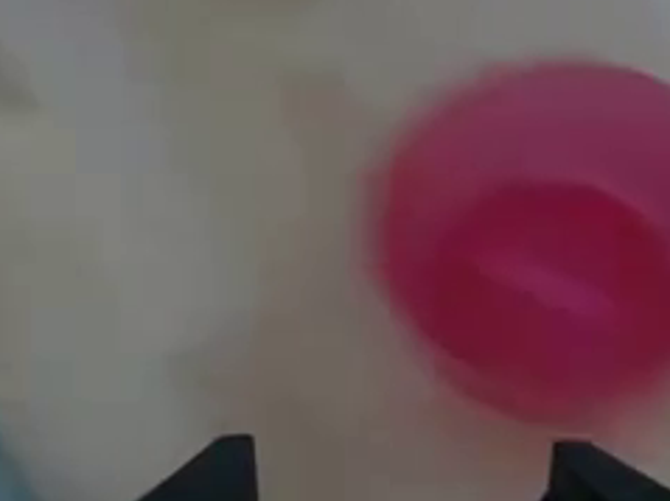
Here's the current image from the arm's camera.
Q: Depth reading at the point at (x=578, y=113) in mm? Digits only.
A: 312
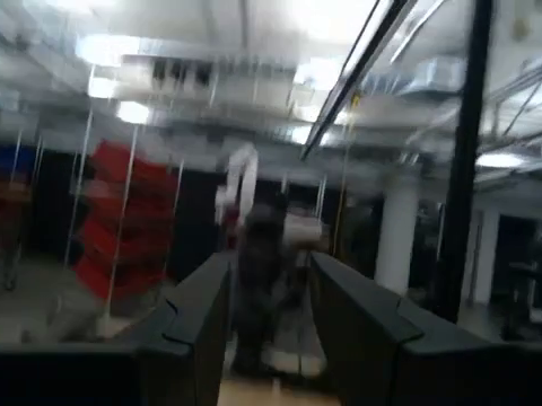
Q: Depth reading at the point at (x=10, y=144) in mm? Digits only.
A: 3670
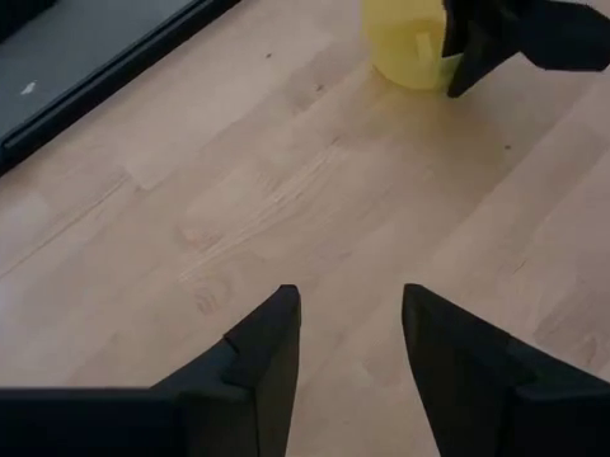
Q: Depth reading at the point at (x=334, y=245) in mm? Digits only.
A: 325
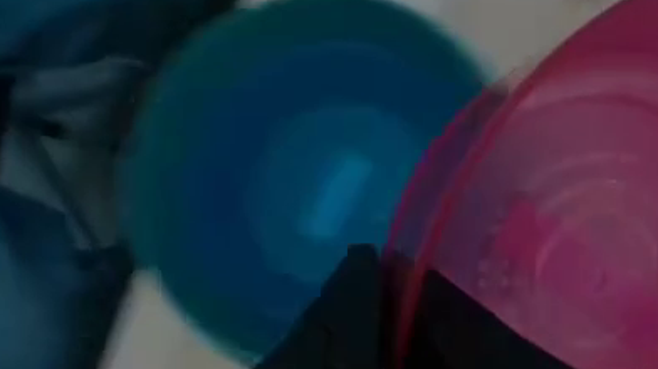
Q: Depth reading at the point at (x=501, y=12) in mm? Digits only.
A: 307
